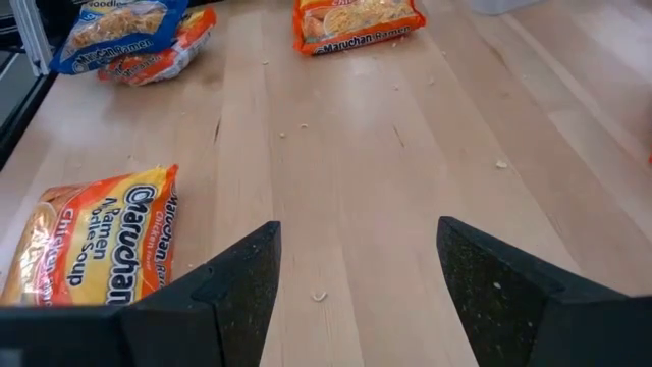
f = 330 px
Q1. After a quarter turn clockwise of the image, which of the orange Maruchan packet seen at x=94, y=255 or the blue packet seen at x=120, y=27 lies closer to the right edge?
A1. the blue packet

Q2. Stretching a string straight from the camera to each, which of the blue packet seen at x=120, y=27 or the orange Maruchan packet seen at x=94, y=255 needs more string?
A2. the blue packet

Q3. Would it be accurate to say the orange Maruchan packet seen at x=94, y=255 is farther from the camera than the blue packet seen at x=120, y=27?
A3. no

Q4. Pulling a blind down over this picture from the top, which disappears first: the orange Maruchan packet seen at x=94, y=255 or the blue packet seen at x=120, y=27?
A4. the blue packet

